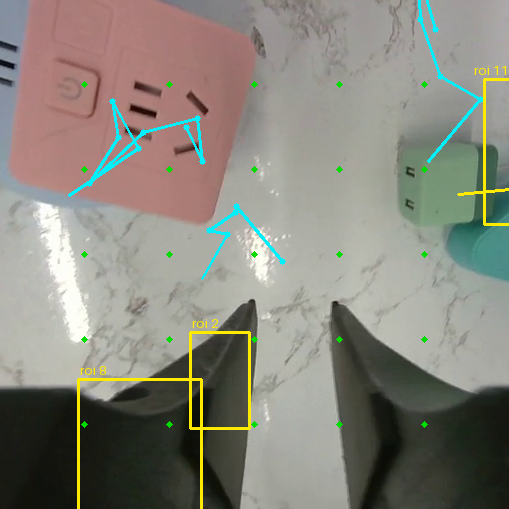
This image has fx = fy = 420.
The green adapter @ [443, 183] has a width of 2 in.
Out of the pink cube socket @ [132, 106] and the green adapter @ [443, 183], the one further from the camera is the green adapter.
